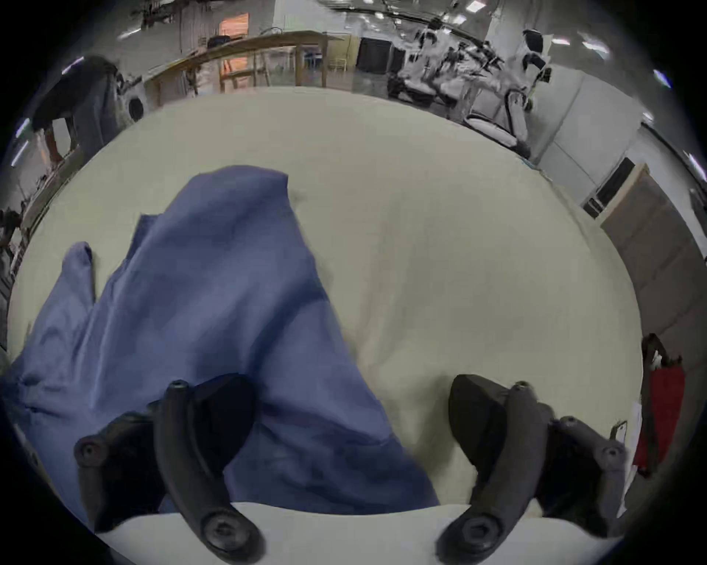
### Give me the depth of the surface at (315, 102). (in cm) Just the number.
31.5

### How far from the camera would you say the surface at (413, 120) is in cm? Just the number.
33.0

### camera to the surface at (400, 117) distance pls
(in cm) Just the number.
32.6

